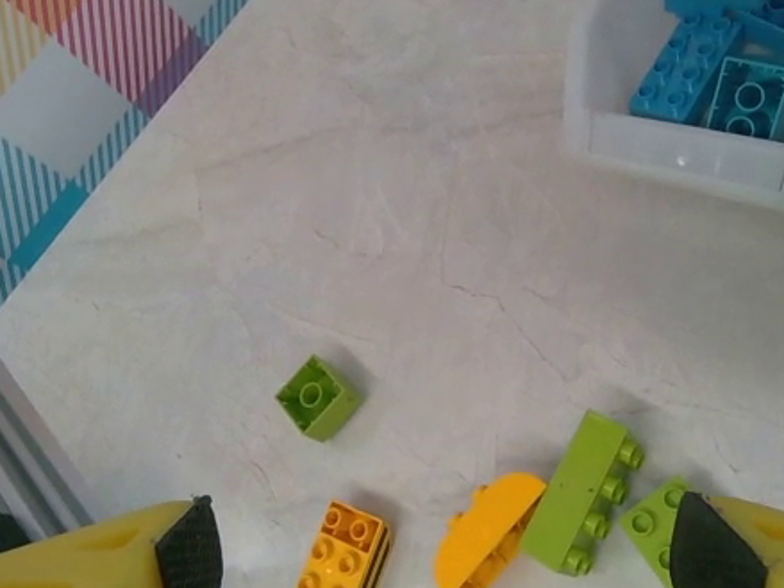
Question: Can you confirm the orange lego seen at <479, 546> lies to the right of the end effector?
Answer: Yes.

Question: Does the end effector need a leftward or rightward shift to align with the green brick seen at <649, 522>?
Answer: That's right.

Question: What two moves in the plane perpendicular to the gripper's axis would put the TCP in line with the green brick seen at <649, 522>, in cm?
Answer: The sideways and vertical offset from the gripper's axis to the green brick seen at <649, 522> is 8.3 centimeters right and 13.8 centimeters down.

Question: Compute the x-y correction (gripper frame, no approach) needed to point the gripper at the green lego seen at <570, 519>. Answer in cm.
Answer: To line the gripper up with the green lego seen at <570, 519> in its own frame, it should move 5.2 centimeters right and 13.9 centimeters down.

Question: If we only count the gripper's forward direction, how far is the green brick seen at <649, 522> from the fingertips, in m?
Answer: Looks like 0.135 meters.

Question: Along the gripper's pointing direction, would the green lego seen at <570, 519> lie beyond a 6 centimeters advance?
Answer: Yes.

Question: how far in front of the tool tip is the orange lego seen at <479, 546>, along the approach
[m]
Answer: 0.141 meters more.

